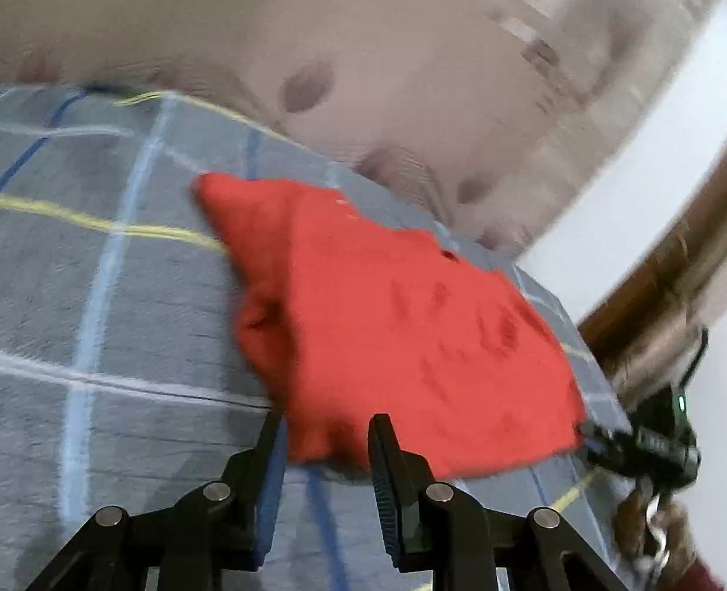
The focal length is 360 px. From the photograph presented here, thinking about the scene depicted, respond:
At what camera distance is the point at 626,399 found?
122.0cm

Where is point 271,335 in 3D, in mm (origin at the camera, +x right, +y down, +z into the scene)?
(-46, 20, 176)

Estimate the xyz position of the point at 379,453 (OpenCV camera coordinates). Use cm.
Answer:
(0.5, 4.5, 9.6)

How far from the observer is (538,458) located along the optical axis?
0.842ft

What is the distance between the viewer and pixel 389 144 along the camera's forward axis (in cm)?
45.0

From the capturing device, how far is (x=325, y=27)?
31.6 centimetres

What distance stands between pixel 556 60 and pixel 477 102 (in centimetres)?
13.7

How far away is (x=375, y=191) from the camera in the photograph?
459 mm

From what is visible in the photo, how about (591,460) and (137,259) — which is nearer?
(137,259)

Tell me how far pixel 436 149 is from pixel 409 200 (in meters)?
0.089

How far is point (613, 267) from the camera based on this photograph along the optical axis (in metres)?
0.841

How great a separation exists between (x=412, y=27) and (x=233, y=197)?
0.995 feet

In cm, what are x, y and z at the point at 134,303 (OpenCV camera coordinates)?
(-11.2, 0.2, 15.2)

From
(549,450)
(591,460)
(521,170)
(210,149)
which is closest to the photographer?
(549,450)

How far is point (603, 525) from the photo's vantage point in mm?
280

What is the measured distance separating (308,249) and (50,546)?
19.5 centimetres

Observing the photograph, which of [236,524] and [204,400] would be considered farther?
[204,400]

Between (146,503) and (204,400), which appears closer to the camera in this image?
(146,503)

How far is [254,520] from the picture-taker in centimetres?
6.3

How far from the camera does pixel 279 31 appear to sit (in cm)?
30.4

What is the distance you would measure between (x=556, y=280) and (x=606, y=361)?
2.224ft

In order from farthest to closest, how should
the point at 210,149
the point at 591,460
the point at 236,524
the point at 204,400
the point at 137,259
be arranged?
the point at 591,460
the point at 210,149
the point at 137,259
the point at 204,400
the point at 236,524

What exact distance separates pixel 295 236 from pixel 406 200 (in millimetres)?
338
